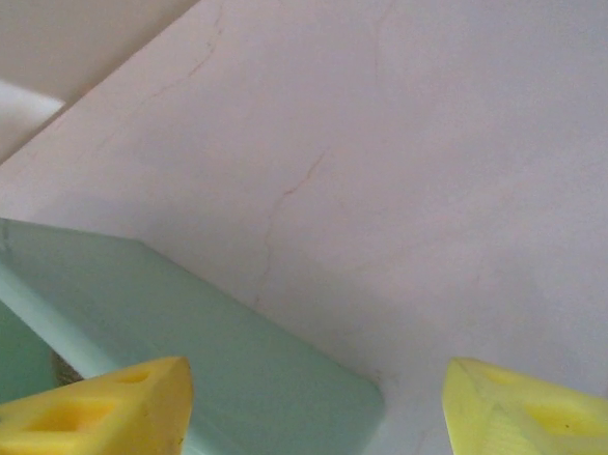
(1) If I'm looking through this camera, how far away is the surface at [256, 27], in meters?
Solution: about 0.380 m
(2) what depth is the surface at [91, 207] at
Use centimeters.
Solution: about 46.1 cm
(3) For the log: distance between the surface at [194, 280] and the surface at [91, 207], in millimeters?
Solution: about 185 mm
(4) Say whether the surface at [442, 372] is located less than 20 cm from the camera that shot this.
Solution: no
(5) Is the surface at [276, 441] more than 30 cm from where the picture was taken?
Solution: no
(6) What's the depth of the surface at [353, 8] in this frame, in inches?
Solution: about 13.3 in
